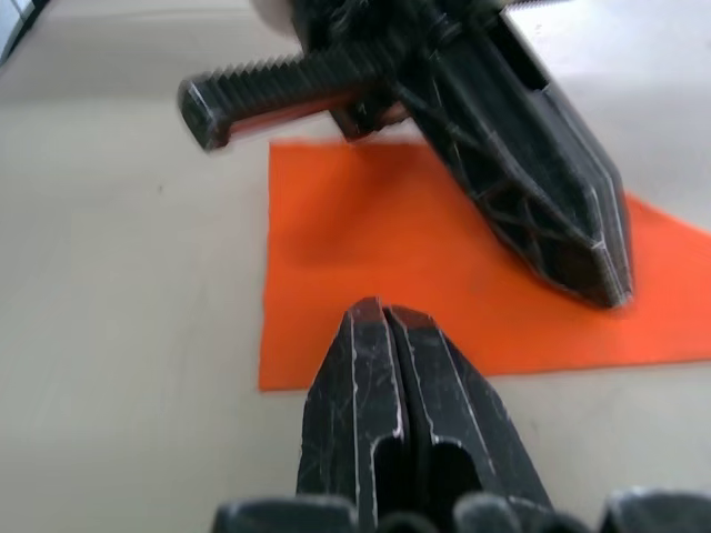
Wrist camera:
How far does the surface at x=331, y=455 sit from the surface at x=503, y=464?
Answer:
~2.3cm
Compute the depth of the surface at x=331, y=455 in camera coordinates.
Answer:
~5.8cm
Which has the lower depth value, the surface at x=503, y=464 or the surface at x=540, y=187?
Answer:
The surface at x=503, y=464
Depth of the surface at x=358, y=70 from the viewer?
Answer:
~11.3cm
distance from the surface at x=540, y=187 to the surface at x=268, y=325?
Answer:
~7.7cm
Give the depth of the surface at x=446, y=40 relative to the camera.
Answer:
~10.6cm
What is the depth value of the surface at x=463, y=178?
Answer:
~11.4cm
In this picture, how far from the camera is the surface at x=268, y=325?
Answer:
~11.7cm
